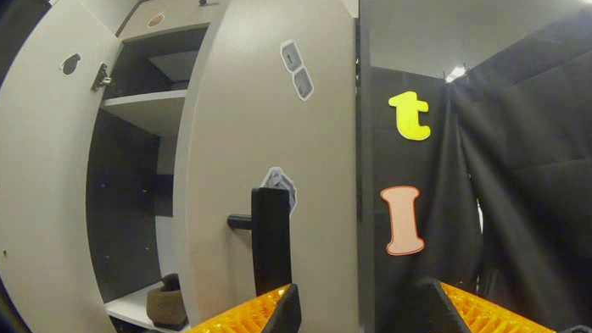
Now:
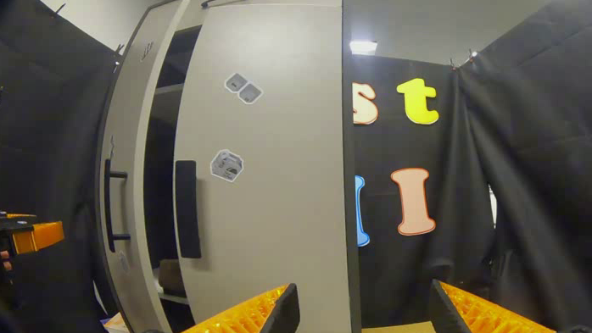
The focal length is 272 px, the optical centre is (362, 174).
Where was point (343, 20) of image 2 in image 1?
[358, 28]
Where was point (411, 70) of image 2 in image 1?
[404, 83]
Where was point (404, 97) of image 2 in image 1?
[396, 111]
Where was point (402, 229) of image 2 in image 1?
[391, 248]
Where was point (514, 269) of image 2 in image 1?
[500, 287]
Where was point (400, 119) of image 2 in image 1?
[391, 134]
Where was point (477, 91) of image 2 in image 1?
[471, 107]
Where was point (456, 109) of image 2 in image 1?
[447, 126]
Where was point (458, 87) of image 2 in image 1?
[450, 102]
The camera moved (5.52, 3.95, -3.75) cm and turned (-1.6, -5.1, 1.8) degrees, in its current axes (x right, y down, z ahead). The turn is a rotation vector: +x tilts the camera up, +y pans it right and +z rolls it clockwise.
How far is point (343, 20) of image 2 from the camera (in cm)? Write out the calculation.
Match in image 1: (358, 28)
Lens distortion: too large to triangulate
Depth by eye ≈ 42.5 cm
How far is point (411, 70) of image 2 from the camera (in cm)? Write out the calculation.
Match in image 1: (404, 83)
Lens distortion: too large to triangulate
Depth by eye ≈ 127.6 cm
